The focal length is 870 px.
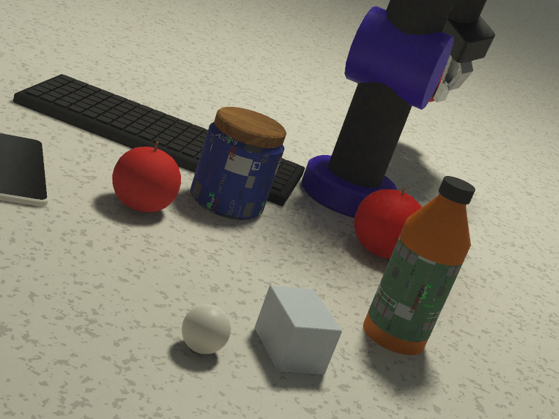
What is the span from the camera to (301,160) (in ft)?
4.008

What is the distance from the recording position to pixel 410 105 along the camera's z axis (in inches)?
42.17

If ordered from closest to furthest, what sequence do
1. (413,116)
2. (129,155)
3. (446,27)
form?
1. (129,155)
2. (446,27)
3. (413,116)

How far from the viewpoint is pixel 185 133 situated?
1122 mm

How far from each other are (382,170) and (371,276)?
19.8 centimetres

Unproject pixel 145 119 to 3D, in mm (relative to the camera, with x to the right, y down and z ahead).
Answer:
(-172, -115, 1120)

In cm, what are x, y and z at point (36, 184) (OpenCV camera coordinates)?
(-24.3, -2.6, 87.4)

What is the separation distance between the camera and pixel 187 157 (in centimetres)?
105.5

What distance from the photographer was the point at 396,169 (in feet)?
4.353

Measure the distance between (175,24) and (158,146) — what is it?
73.6 centimetres

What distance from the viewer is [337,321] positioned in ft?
2.729

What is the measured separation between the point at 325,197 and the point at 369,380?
369 mm

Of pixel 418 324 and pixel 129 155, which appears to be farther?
pixel 129 155

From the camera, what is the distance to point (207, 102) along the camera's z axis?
132.9cm

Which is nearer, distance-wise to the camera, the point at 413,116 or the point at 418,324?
the point at 418,324

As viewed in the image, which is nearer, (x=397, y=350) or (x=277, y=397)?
(x=277, y=397)

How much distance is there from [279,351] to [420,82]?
433mm

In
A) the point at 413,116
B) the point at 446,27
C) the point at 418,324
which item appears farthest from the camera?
the point at 413,116

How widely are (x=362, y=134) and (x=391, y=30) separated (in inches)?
5.13

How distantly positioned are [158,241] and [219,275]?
74mm

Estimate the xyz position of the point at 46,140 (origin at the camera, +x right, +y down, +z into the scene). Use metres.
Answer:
(-0.268, -0.080, 1.003)

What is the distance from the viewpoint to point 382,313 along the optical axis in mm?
811

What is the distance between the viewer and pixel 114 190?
937 mm
